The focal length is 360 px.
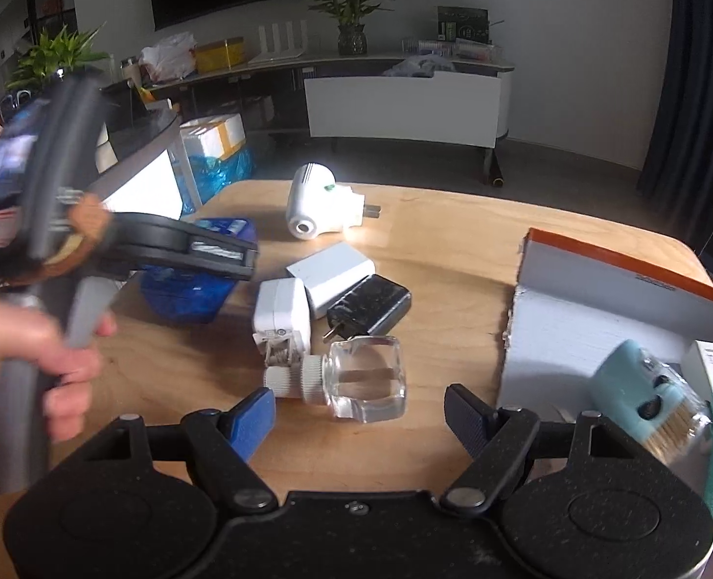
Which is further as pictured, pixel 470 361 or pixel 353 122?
pixel 353 122

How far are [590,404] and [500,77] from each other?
3.378 feet

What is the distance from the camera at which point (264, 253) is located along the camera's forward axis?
0.295m

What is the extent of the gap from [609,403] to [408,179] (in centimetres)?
110.5

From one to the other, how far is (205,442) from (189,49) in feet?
5.047

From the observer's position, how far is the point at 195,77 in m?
1.096

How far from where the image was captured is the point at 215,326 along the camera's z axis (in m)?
0.236

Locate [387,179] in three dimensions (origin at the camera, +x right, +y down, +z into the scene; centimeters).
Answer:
(10.3, -36.6, 116.9)

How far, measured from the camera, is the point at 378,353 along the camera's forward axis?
17.3cm

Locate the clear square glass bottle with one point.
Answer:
(367, 382)

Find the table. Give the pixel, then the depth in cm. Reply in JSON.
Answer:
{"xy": [453, 234], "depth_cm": 29.8}

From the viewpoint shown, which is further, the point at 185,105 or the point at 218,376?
the point at 185,105

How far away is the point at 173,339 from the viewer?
0.758 ft

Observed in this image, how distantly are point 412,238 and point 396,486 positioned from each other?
201mm

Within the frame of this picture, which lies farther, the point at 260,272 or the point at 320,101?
the point at 320,101

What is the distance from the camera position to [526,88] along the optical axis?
3.714 ft

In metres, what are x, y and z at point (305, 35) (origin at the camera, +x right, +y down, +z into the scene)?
(-0.199, -0.973, 1.139)

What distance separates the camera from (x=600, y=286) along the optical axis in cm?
20.9

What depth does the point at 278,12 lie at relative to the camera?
1.089 meters
